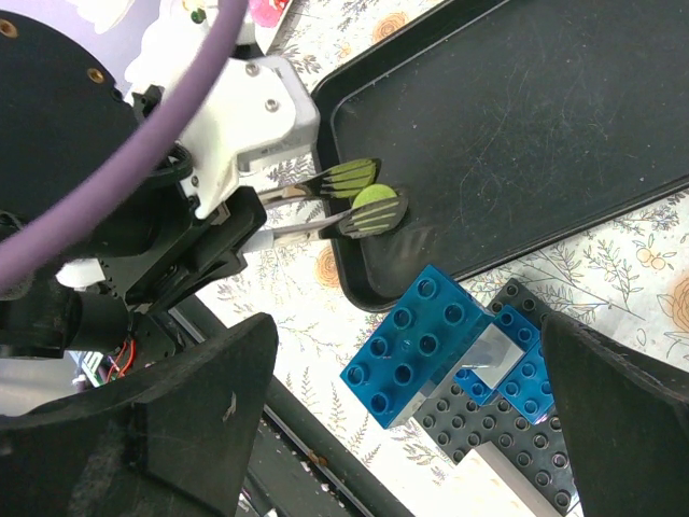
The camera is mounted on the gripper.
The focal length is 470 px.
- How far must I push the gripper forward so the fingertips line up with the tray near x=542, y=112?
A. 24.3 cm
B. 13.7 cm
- A
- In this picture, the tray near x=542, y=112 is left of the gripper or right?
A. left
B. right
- B
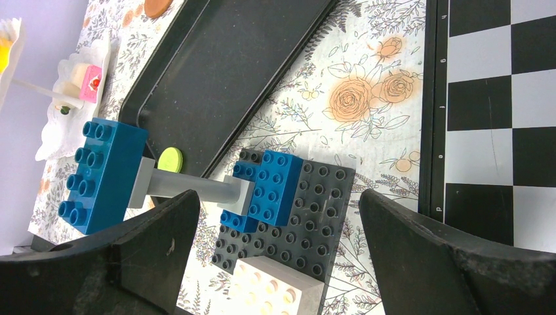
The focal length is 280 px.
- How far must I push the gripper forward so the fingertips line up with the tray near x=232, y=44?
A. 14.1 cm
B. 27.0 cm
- B
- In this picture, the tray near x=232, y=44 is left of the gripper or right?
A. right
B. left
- B
